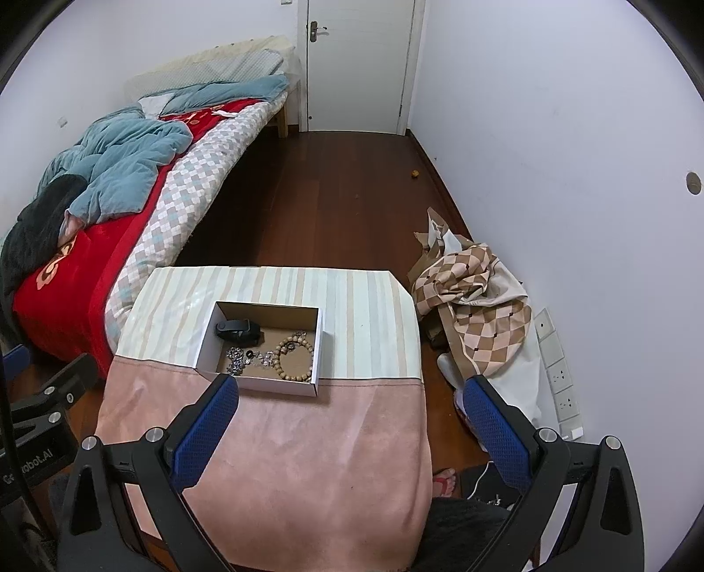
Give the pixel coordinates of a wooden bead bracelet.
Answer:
(295, 357)

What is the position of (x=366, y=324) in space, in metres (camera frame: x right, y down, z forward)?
(0.029, 0.042, 0.461)

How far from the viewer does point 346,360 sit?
423 millimetres

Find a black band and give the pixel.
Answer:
(238, 329)

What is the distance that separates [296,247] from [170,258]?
0.636m

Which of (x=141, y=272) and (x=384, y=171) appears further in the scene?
(x=384, y=171)

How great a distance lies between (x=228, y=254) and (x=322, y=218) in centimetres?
48.0

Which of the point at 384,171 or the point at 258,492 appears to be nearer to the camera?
the point at 258,492

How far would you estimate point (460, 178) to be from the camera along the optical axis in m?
1.220

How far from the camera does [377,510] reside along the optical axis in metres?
0.290

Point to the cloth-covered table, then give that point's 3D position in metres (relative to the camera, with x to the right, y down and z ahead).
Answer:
(308, 440), at (-0.059, 0.201, 0.346)

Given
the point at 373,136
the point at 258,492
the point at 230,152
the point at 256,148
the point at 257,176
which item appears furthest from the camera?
the point at 373,136

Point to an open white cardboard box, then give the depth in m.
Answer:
[259, 381], 0.336 m

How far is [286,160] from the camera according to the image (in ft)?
5.381

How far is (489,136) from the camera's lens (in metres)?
0.872

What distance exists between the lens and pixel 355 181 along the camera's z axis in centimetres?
150.6

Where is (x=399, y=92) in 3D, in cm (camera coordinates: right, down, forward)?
(39.5, -165.7, 168.1)

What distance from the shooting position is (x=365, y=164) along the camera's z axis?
5.383ft

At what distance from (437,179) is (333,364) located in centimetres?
148.6

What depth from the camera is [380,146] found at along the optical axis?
184.5 centimetres

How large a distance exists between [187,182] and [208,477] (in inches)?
31.26
